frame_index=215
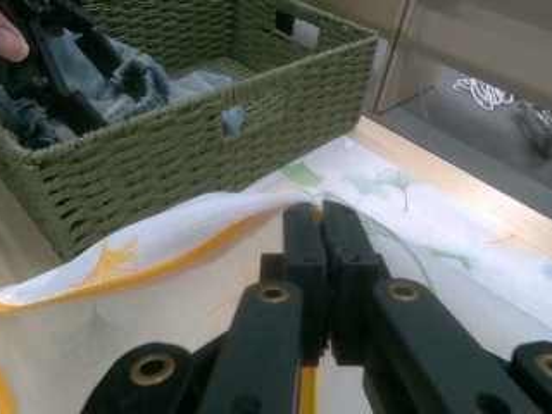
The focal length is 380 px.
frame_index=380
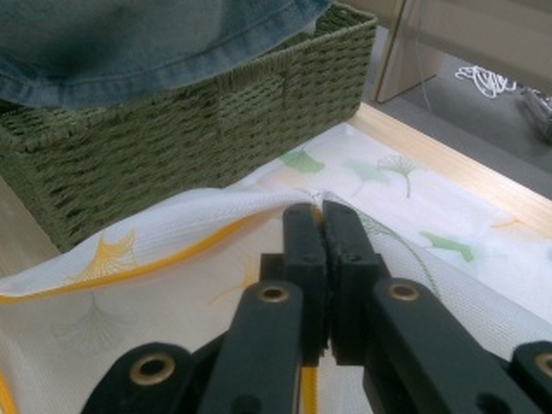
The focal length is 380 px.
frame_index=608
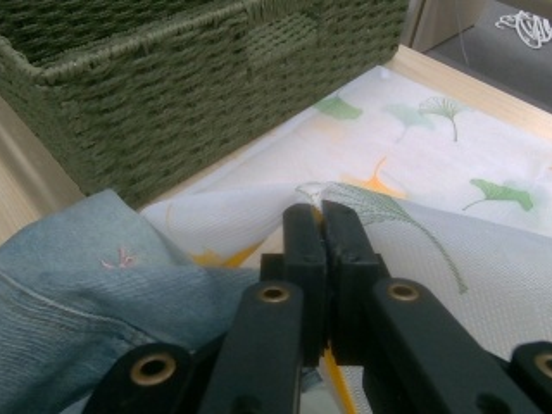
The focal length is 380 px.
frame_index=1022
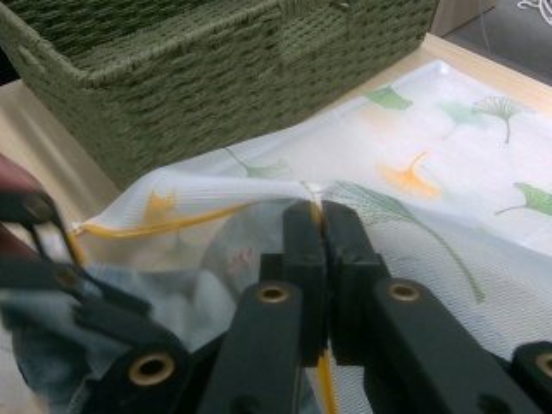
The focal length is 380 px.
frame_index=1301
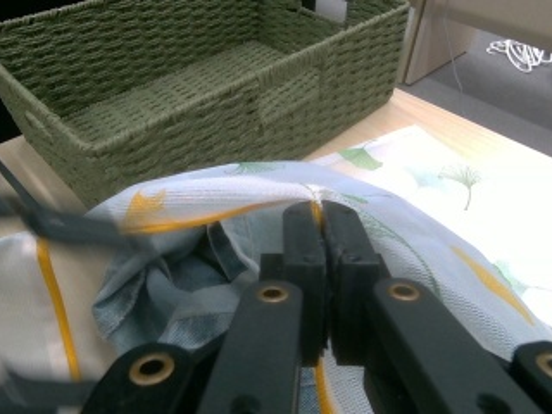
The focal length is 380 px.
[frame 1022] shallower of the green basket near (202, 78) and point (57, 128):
the green basket near (202, 78)
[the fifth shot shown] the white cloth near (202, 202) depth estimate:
140 millimetres
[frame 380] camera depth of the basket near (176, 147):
299 millimetres
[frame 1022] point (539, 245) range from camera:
272 millimetres
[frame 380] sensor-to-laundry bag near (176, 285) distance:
293 millimetres
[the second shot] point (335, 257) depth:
83 millimetres
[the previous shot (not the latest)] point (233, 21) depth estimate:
244 millimetres
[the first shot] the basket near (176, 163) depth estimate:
304 millimetres
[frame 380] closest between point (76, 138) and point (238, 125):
point (76, 138)
